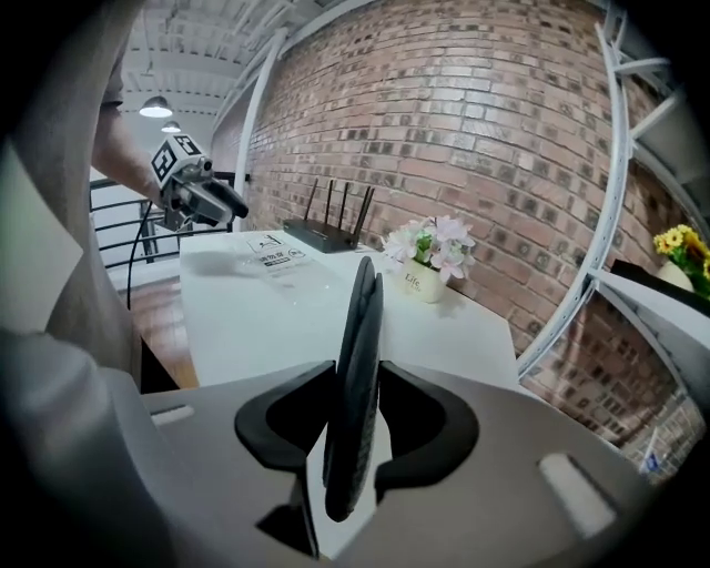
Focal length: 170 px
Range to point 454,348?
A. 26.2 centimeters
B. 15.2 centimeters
A
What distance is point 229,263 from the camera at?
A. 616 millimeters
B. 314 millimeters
B
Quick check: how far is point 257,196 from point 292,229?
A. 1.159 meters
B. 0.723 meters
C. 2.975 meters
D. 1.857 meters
A
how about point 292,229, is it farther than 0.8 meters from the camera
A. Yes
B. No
B
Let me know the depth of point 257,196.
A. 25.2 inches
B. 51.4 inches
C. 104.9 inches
B
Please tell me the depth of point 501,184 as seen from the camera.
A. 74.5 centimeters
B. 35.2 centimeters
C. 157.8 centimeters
B
